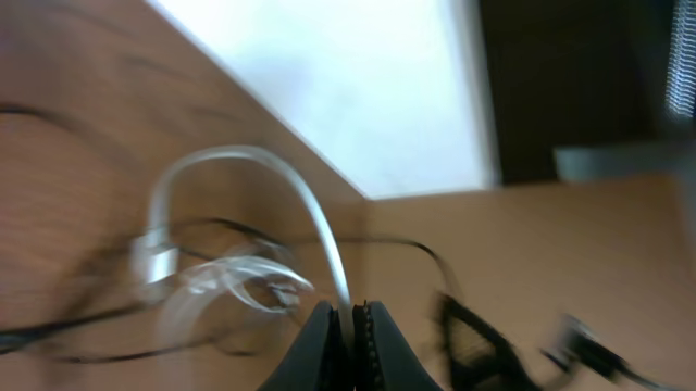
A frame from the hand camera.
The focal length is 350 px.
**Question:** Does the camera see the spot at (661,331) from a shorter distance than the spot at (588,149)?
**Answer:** Yes

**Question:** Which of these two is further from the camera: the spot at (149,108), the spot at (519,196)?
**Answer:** Between the spot at (149,108) and the spot at (519,196), the more distant from the lens is the spot at (519,196).

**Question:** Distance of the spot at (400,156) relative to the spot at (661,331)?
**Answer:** As the crow flies, the spot at (661,331) to the spot at (400,156) is 66.1 centimeters.

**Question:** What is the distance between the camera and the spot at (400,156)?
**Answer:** The spot at (400,156) has a depth from the camera of 85.6 centimeters.

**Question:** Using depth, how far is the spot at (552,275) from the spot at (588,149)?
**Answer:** In the real scene, the spot at (552,275) and the spot at (588,149) are separated by 33.8 centimeters, point to point.

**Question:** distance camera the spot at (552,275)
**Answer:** The spot at (552,275) is at a depth of 84.1 centimeters.

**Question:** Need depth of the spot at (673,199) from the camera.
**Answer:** The camera sees the spot at (673,199) at a depth of 78.8 centimeters.

